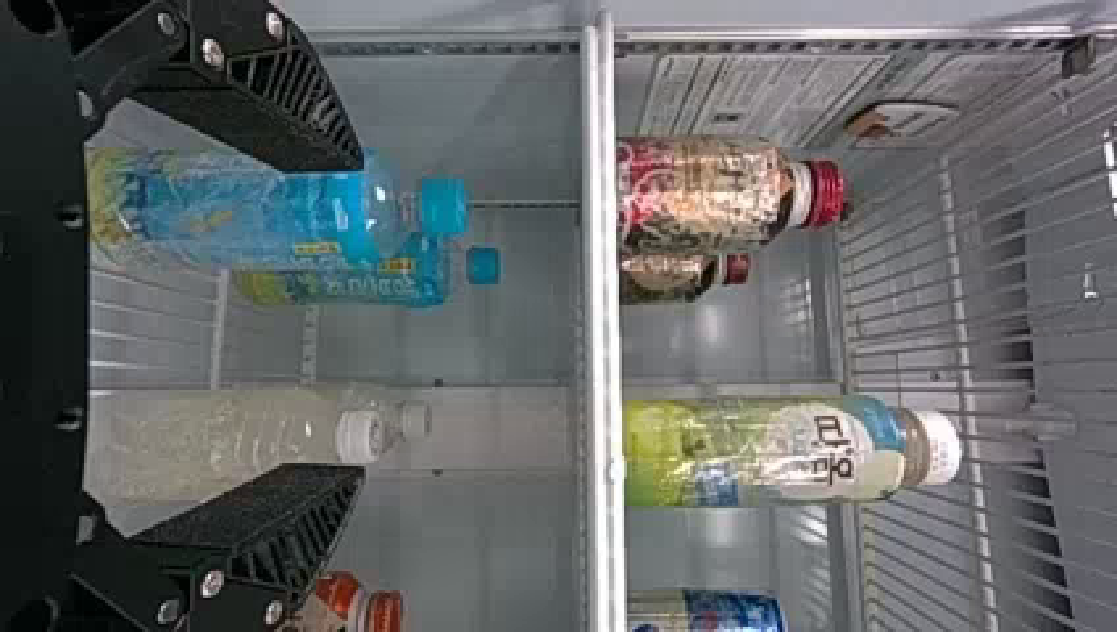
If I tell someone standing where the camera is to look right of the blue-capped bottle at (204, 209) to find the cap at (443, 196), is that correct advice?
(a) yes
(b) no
a
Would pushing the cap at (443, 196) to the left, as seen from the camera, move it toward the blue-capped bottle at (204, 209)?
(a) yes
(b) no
a
